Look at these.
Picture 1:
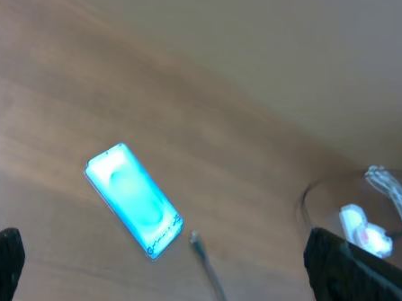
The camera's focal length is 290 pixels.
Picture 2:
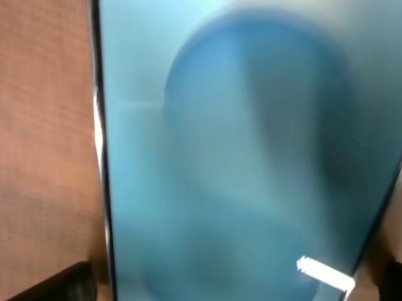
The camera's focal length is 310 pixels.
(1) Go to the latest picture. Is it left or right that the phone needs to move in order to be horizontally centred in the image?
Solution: left
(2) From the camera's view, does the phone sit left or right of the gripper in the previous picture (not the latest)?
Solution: left
